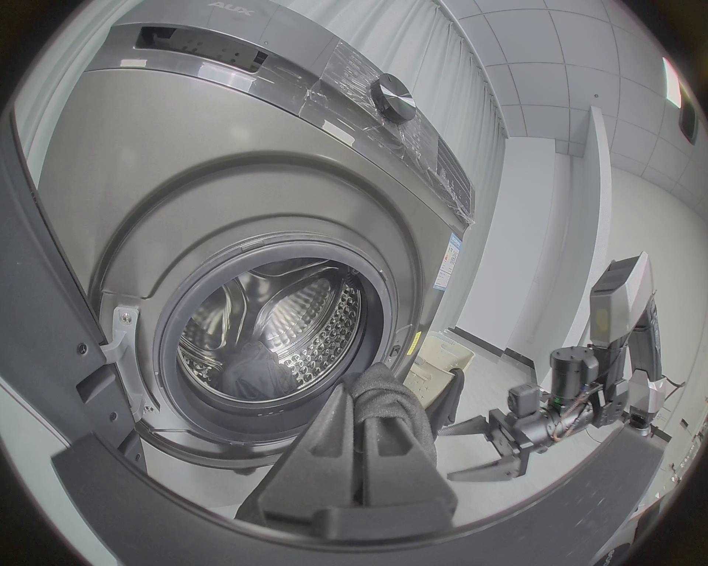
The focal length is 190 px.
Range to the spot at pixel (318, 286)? 0.540 meters.
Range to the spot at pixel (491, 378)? 1.288 meters.
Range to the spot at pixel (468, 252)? 1.807 meters.
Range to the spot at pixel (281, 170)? 0.139 meters.
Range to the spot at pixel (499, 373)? 1.414 meters.
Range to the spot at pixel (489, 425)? 0.198 meters.
